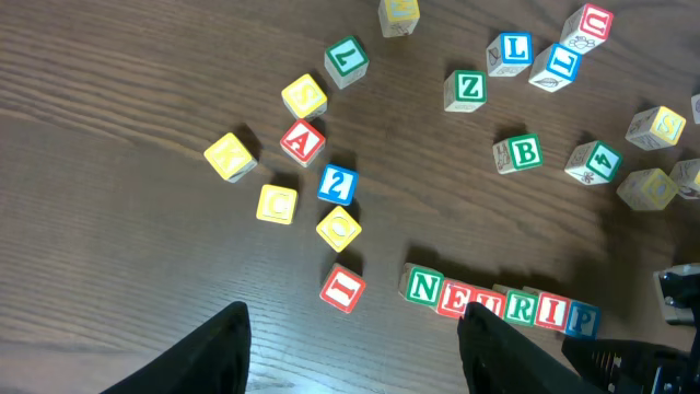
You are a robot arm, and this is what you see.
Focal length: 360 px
<question>If the robot collected items in top-down order as shown in the photo, which of the cube seen at (594, 163) or the yellowish block seen at (304, 97) would be collected earlier?</question>
<answer>the yellowish block</answer>
<question>In this photo, which edge of the cube seen at (594, 163) faces toward the yellowish block seen at (304, 97): left or right?</question>
<answer>left</answer>
